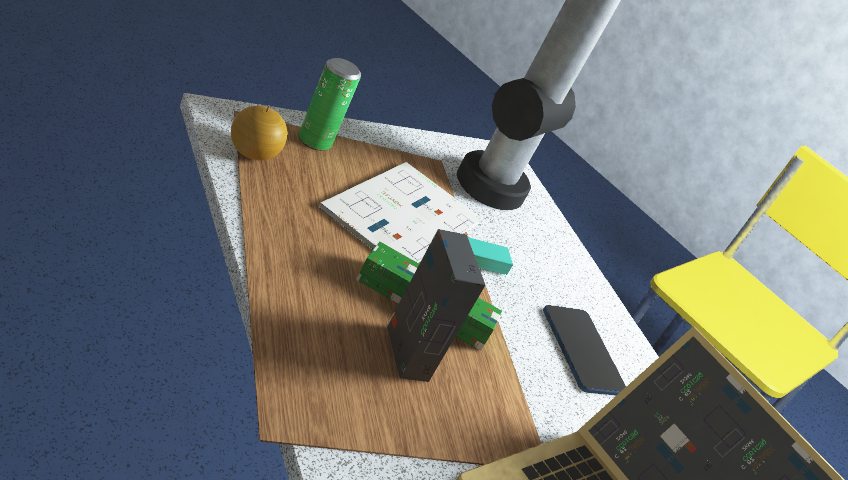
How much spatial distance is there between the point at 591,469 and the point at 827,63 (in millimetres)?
2616

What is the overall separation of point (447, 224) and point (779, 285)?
2489mm

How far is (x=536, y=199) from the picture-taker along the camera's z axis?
1.585 m

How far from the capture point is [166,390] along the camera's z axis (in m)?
2.178

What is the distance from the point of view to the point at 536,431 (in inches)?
44.78

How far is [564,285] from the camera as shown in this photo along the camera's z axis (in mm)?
1415

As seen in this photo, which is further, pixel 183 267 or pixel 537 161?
pixel 537 161

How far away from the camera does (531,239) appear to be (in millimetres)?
1479

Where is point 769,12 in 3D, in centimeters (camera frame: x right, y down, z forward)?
(122.2, -80.5, 337.7)

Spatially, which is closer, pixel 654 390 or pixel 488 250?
pixel 654 390

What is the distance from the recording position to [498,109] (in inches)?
56.87

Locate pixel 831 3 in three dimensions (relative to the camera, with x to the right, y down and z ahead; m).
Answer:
(1.378, -0.800, 3.230)

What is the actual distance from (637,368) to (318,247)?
47.3cm

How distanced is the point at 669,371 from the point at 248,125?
63.4cm

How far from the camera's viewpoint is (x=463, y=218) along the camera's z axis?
1.424 metres

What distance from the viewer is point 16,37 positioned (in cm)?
302.8

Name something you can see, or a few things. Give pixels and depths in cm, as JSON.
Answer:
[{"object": "can", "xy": [329, 104], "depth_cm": 137.4}, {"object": "phone", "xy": [584, 350], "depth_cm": 129.4}]

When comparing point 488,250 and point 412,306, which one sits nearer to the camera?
point 412,306
